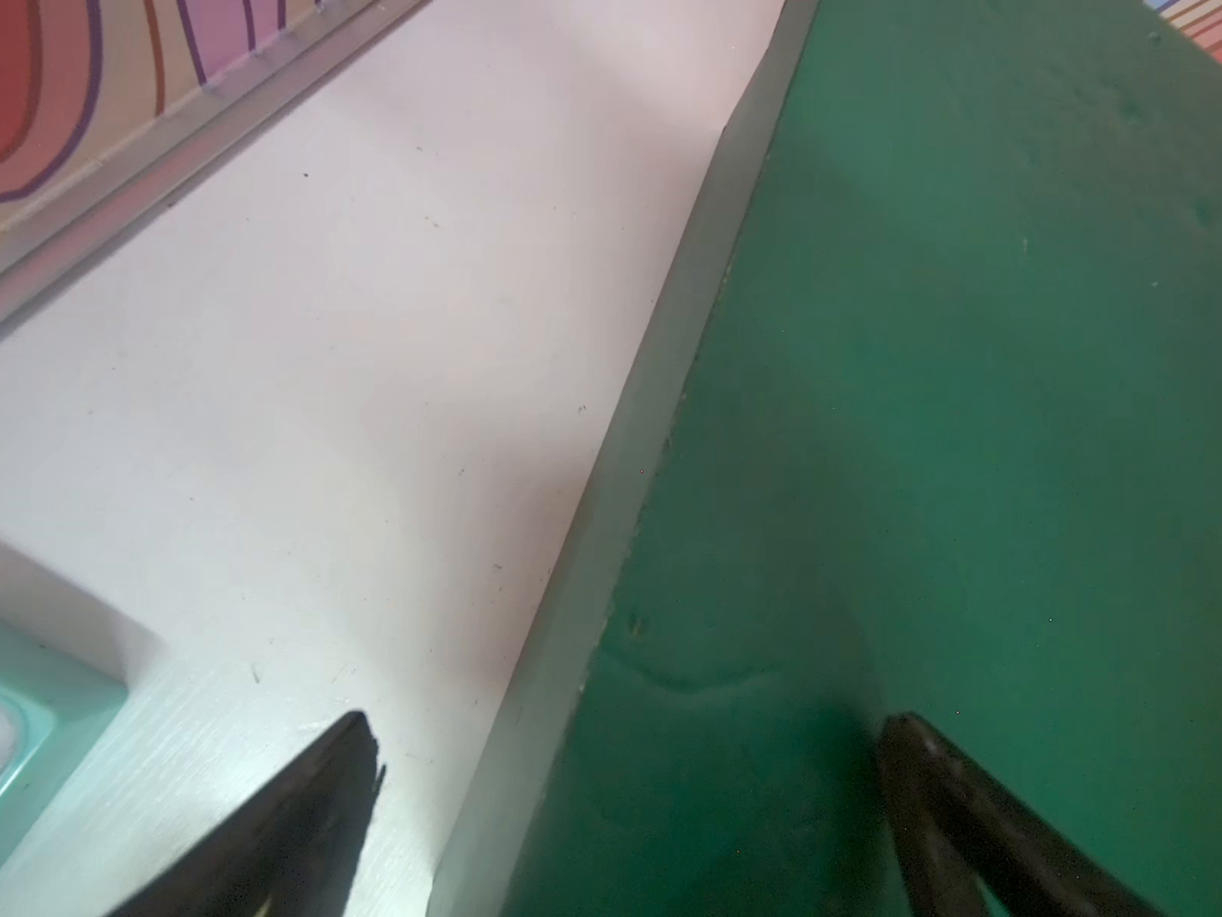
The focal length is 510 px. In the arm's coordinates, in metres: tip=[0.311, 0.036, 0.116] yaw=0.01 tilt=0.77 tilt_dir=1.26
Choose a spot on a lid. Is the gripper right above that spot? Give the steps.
Lid: at (996, 477)
Going straight down, the gripper lands at: (621, 740)
Error right in the image ~ 0.081 m
Error up in the image ~ 0.048 m
Image right, in the arm's axes = (cos(yaw), sin(yaw)) = (cos(0.01), sin(0.01)) = (1.000, 0.010)
Image up, in the arm's axes = (-sin(yaw), cos(yaw)) = (-0.010, 1.000)
Move = error right * image right + error up * image up = 0.081 * (1.000, 0.010) + 0.048 * (-0.010, 1.000) = (0.081, 0.049) m
Goal = tip + move = (0.311, 0.036) + (0.081, 0.049) = (0.392, 0.085) m
Distance to move = sqrt(0.081**2 + 0.049**2) = 0.095 m
Lined up (within 0.02 m)? 0.095 >= 0.02, so no
